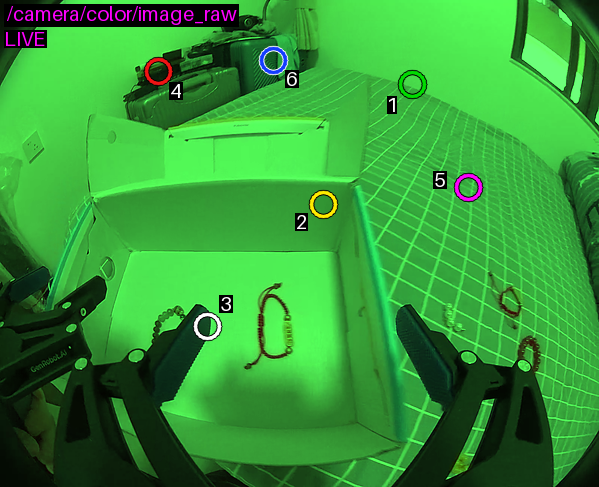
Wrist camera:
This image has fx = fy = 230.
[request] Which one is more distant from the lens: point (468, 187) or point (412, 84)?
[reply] point (412, 84)
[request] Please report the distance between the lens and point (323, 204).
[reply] 24.5 cm
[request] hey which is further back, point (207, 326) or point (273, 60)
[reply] point (273, 60)
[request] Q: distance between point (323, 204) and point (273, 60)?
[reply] 99.5 cm
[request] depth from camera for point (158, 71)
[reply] 55.4 cm
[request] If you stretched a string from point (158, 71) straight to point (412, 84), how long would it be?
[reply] 112.3 cm
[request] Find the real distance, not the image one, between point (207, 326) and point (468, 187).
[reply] 63.1 cm
